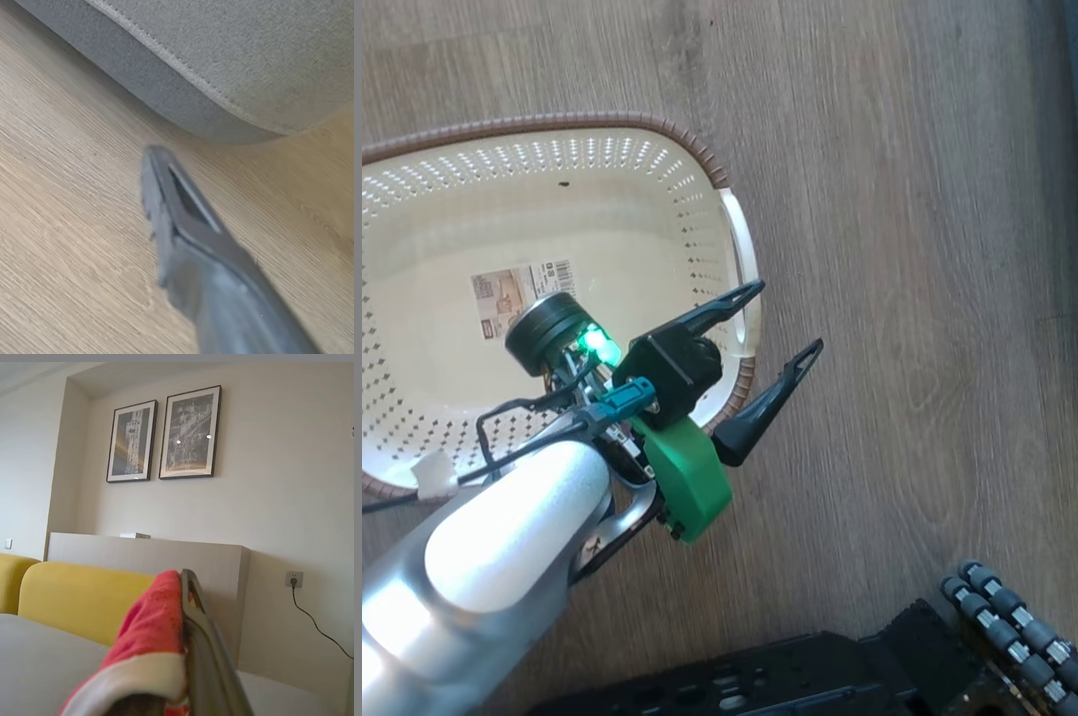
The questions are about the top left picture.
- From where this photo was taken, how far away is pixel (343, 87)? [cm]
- 41 cm
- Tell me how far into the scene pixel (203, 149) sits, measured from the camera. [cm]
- 57 cm
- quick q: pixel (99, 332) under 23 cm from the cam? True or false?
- False
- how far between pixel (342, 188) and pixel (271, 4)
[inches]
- 15 in
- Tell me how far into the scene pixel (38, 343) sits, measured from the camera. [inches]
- 15 in
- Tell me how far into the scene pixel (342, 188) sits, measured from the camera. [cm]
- 68 cm
